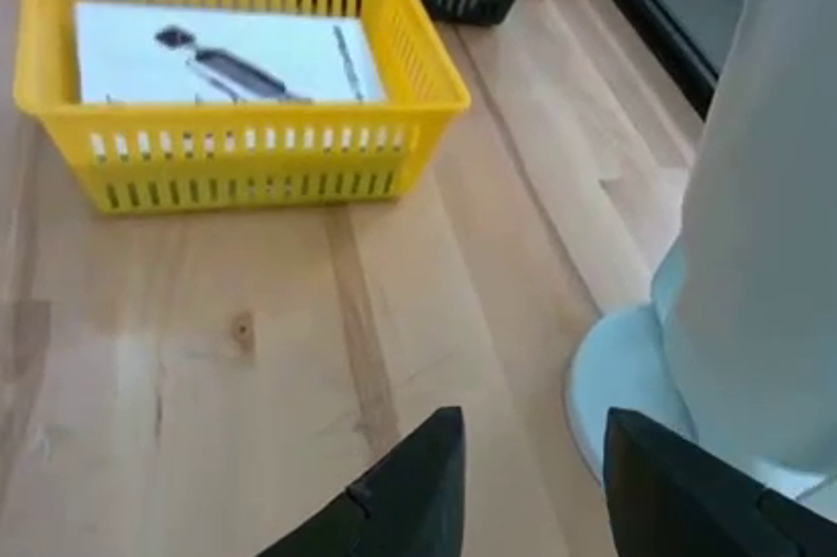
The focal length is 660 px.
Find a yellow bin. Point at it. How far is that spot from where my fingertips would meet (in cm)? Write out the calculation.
Where the fingertips would meet: pixel (547, 442), depth ≈ 10.9 cm
Yellow bin: pixel (159, 157), depth ≈ 23.2 cm
Ahead = object depth − fingertip depth = 23.2 − 10.9 = 12.3 cm
Right of the fingertips ≈ -12.4 cm
Down from the fingertips ≈ -7.9 cm
Total distance = √(ahead² + right² + down²) = √(12.3² + (-12.4)² + (-7.9)²) = 19.2 cm
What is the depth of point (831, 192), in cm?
12.7
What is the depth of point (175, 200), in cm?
25.4
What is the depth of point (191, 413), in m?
0.213
